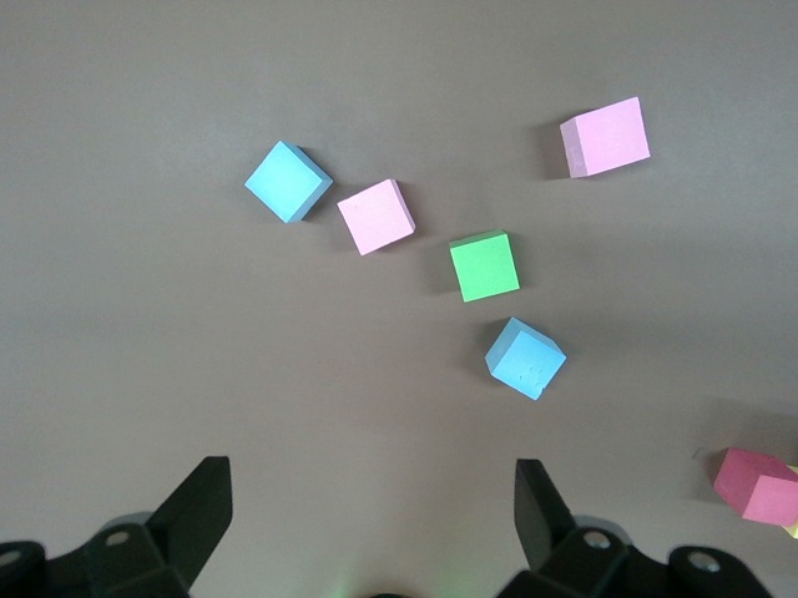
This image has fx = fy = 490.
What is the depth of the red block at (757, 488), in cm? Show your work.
Physical size ≈ 8.0 cm
Endpoints: (751, 520), (765, 455)
Size in the image = √((765 - 751)² + (520 - 455)²) = 66 px
Distance from the camera = focal length · physical size / size in the image = 490 · 8.0 / 66 = 59.4 cm
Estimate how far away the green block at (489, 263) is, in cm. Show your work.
Physical size ≈ 5.8 cm
Endpoints: (456, 272), (511, 258)
Size in the image = √((511 - 456)² + (272 - 258)²) = 57 px
Distance from the camera = focal length · physical size / size in the image = 490 · 5.8 / 57 = 49.9 cm
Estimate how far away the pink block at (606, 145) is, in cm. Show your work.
Physical size ≈ 5.8 cm
Endpoints: (596, 110), (613, 167)
Size in the image = √((613 - 596)² + (167 - 110)²) = 59 px
Distance from the camera = focal length · physical size / size in the image = 490 · 5.8 / 59 = 48.2 cm
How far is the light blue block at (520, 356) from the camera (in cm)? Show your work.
Physical size ≈ 7.3 cm
Endpoints: (497, 341), (552, 377)
Size in the image = √((552 - 497)² + (377 - 341)²) = 66 px
Distance from the camera = focal length · physical size / size in the image = 490 · 7.3 / 66 = 54.2 cm
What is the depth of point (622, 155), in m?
0.48
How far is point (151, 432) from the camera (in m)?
0.65
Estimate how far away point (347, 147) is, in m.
0.55
